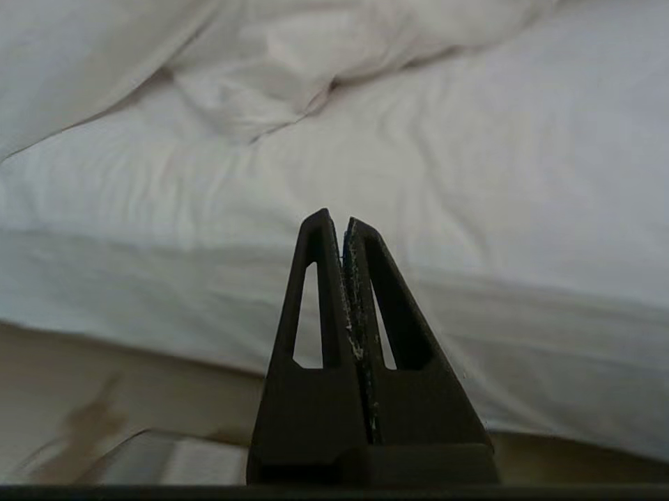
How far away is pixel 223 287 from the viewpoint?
473mm

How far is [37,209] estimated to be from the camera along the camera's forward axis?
53.3 cm

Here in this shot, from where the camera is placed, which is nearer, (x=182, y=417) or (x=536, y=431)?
(x=536, y=431)

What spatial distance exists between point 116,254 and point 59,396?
69.2cm

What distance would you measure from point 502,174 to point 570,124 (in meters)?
0.087

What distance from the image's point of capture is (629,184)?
36.2cm

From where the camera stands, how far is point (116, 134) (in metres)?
0.558

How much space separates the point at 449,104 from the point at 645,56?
19.6 cm

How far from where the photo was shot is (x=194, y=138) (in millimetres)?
528

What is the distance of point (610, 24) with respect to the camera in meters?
0.510

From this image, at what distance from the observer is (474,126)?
0.440 metres

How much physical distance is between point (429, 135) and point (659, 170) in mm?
188

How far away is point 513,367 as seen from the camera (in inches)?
15.76

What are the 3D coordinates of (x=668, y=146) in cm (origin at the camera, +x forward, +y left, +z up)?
(37.8, -27.1, 8.5)

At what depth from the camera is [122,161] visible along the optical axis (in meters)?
0.519

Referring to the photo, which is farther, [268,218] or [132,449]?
[132,449]

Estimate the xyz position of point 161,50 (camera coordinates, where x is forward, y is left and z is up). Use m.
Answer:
(0.568, 0.224, 0.259)

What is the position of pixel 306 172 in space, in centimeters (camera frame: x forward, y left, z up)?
(44.0, 2.8, 7.6)

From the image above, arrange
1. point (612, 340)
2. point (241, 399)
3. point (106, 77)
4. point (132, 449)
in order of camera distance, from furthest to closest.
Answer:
point (241, 399)
point (132, 449)
point (106, 77)
point (612, 340)

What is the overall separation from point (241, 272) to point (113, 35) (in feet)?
1.120

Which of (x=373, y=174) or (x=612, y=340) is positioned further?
(x=373, y=174)

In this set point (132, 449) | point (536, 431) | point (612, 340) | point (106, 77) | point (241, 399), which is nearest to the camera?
point (612, 340)

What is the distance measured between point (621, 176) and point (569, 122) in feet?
0.258
